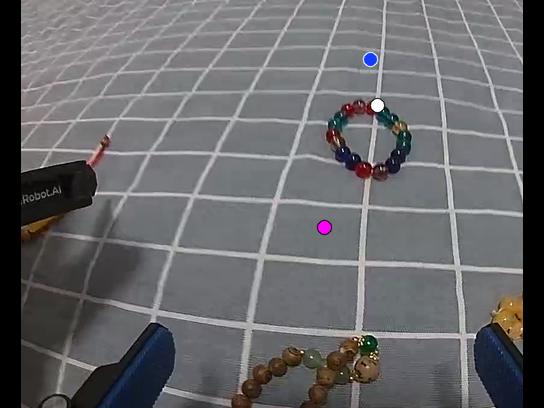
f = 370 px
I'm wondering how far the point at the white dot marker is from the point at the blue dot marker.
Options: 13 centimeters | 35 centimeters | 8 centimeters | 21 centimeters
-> 8 centimeters
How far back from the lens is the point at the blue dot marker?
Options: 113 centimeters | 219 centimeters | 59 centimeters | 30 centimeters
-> 30 centimeters
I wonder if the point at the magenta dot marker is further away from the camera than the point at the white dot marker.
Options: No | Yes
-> No
